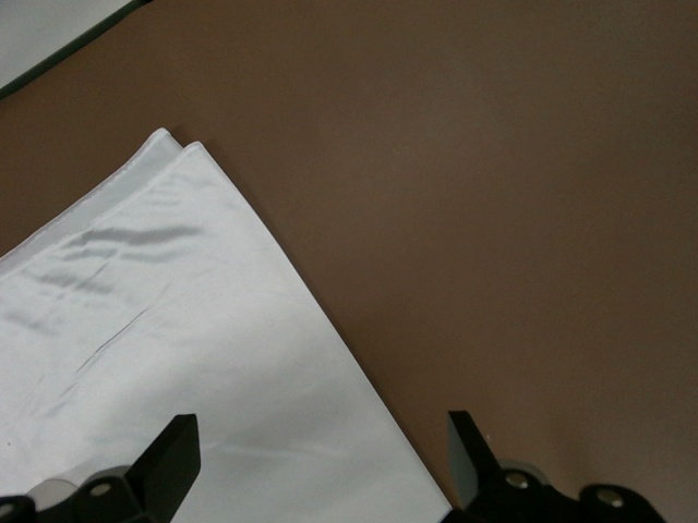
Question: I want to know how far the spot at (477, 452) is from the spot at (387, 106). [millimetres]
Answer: 478mm

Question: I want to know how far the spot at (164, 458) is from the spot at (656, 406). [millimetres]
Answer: 650mm

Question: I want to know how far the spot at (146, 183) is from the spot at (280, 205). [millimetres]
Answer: 173mm

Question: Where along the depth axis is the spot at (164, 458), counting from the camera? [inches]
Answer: 4.7in

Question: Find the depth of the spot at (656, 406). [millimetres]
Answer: 558mm

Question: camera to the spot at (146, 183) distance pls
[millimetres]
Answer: 534mm

